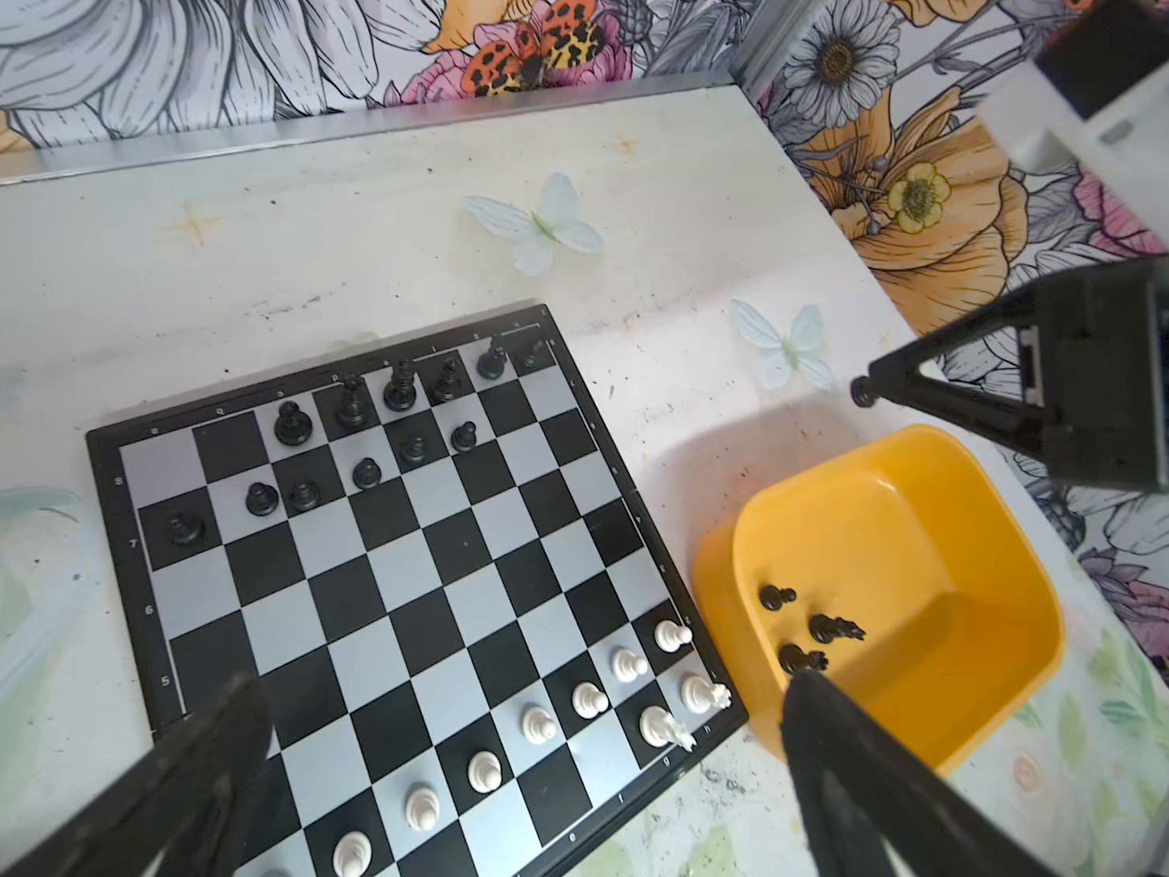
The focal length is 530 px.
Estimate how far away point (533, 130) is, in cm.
48.7
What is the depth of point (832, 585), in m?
0.388
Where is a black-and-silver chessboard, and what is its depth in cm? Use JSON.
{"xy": [425, 606], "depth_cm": 29.1}
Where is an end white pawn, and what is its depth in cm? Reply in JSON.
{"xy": [671, 635], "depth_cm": 31.5}
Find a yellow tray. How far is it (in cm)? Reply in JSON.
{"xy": [891, 537], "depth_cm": 42.2}
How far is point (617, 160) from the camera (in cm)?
50.6
